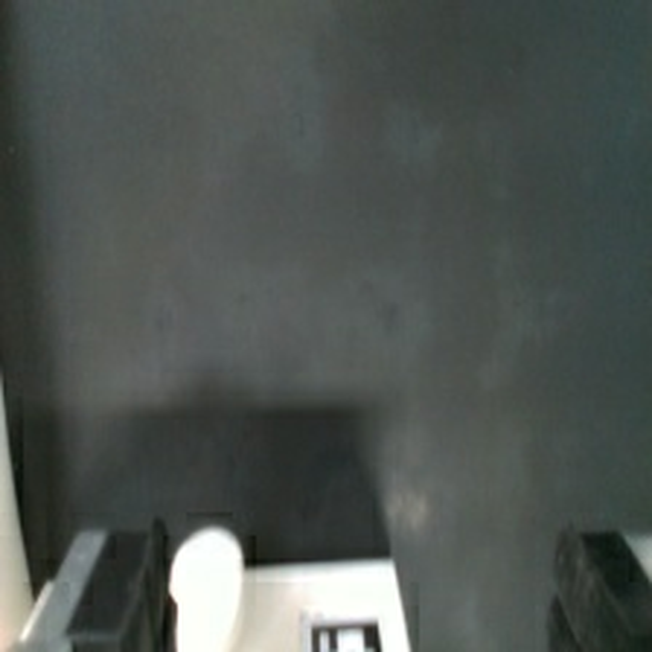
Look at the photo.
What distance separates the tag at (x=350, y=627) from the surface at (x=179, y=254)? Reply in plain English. Roughly 8.0 cm in a straight line.
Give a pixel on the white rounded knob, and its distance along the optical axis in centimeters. (x=205, y=577), 12.6 cm
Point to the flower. This photo doesn't show any flower.
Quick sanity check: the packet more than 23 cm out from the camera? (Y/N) This photo doesn't show any packet.
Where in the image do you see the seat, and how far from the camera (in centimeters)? This photo doesn't show any seat.
